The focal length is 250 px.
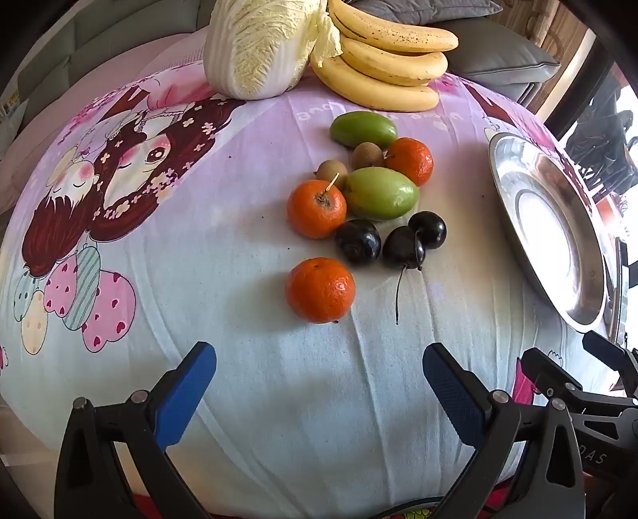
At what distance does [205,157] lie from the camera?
201 mm

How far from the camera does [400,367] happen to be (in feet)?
0.47

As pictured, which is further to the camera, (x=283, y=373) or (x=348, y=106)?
(x=348, y=106)

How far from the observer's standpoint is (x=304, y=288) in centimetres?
13.2

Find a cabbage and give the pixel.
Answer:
(259, 48)

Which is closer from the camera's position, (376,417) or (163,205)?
(376,417)

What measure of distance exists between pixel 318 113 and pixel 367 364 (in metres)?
0.24

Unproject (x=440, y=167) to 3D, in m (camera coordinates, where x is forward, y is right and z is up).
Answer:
(0.200, 0.116, 0.103)

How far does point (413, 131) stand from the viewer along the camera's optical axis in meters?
0.22

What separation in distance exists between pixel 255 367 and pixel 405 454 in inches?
4.63

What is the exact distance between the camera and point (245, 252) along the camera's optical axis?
17.0 cm

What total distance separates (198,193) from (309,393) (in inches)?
7.19

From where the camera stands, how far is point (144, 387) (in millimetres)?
134

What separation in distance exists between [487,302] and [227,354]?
0.19 meters

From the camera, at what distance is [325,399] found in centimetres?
13.8

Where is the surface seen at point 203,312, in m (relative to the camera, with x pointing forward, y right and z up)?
(0.156, -0.081, -0.027)

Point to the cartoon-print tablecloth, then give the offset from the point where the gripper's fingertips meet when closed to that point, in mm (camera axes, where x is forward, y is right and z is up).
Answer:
(247, 319), offset (24, -47, 5)

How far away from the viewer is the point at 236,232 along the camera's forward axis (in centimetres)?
17.5
